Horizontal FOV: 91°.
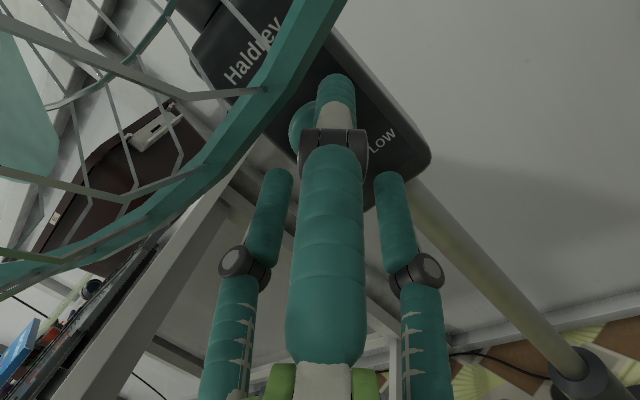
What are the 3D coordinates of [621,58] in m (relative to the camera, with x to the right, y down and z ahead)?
(0.414, -0.195, 0.435)

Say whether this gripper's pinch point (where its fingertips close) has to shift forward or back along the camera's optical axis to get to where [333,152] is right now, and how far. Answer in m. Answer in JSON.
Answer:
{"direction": "back", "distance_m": 0.064}

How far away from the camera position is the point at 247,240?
0.121 m

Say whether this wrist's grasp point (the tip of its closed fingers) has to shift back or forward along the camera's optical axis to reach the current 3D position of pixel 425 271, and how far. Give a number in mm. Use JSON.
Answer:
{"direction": "back", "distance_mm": 23}

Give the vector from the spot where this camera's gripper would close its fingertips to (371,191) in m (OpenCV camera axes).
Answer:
(0.024, 0.007, 0.048)

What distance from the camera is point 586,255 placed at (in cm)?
65.9

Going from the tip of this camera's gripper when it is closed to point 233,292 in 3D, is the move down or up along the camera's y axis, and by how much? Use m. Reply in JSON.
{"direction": "down", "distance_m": 0.043}

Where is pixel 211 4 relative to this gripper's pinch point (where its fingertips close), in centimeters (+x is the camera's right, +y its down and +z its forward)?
(-5.4, -7.6, 1.0)

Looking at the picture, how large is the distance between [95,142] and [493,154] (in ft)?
2.715

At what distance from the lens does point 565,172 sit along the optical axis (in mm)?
553

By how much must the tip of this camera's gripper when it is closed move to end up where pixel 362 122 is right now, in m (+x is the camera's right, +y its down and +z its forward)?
(0.016, -0.027, 0.026)

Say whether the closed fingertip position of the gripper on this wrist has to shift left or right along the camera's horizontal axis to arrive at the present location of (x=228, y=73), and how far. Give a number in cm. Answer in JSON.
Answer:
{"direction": "left", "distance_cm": 4.9}

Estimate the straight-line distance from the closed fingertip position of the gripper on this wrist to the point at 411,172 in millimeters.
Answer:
60

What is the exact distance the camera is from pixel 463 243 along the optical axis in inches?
8.63

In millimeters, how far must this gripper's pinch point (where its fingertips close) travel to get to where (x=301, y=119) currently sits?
29

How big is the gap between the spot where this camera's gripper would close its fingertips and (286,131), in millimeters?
45

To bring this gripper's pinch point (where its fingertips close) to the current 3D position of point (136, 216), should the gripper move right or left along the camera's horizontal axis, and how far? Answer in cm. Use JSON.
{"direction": "left", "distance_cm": 5.2}

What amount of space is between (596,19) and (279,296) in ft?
3.000

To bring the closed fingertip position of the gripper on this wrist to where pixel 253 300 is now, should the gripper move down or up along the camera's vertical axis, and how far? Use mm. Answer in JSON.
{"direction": "down", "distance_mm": 46}

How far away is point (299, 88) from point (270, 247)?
0.079m
